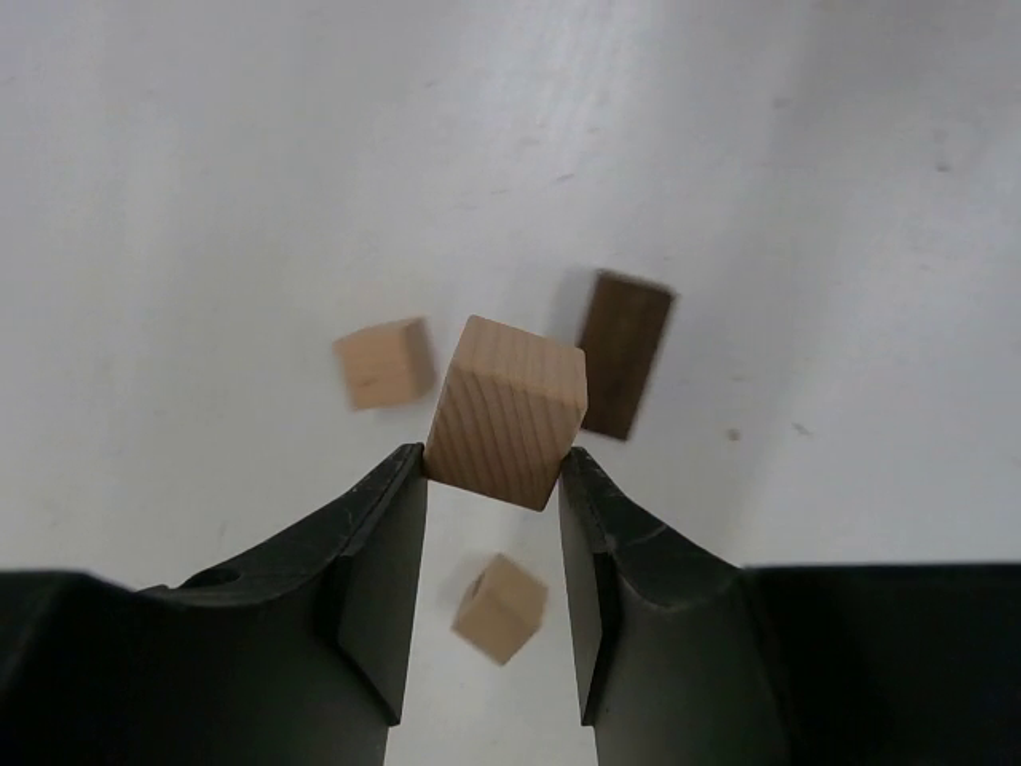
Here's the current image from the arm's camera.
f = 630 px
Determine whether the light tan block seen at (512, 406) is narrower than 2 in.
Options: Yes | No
Yes
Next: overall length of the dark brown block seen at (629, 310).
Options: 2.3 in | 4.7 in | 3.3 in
2.3 in
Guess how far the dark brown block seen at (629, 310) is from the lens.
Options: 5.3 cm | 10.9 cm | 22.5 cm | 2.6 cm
22.5 cm
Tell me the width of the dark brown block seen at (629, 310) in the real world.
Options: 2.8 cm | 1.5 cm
2.8 cm
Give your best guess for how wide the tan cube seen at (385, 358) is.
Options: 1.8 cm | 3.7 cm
3.7 cm
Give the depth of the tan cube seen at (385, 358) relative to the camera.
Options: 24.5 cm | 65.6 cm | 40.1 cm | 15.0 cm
24.5 cm
